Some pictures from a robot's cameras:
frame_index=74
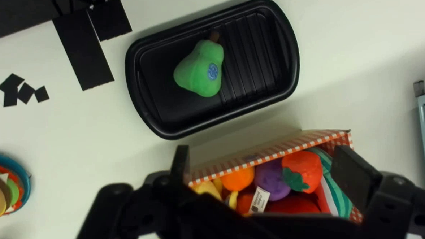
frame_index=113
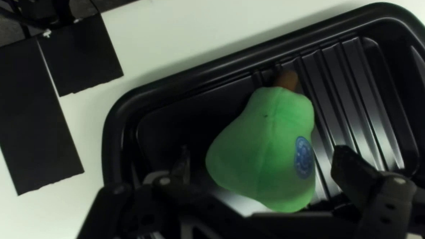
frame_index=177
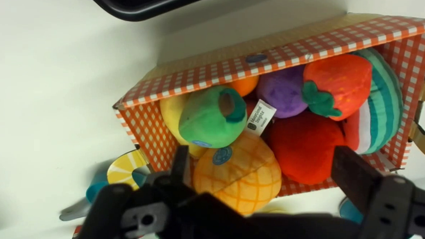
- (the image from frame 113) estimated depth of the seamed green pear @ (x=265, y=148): 15 cm
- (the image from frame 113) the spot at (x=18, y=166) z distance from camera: 20 cm
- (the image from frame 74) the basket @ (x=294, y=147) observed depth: 36 cm
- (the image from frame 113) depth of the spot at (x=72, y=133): 20 cm
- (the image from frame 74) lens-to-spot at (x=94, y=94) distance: 41 cm
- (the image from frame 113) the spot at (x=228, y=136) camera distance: 17 cm
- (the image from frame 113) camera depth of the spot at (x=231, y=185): 16 cm
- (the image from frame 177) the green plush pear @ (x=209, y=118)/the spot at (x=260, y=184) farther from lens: the spot at (x=260, y=184)
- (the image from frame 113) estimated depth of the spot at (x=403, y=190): 11 cm
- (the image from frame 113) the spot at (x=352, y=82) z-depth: 21 cm
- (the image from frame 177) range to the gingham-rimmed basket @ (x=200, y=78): 23 cm
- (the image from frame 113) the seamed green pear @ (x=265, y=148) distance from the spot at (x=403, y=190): 6 cm
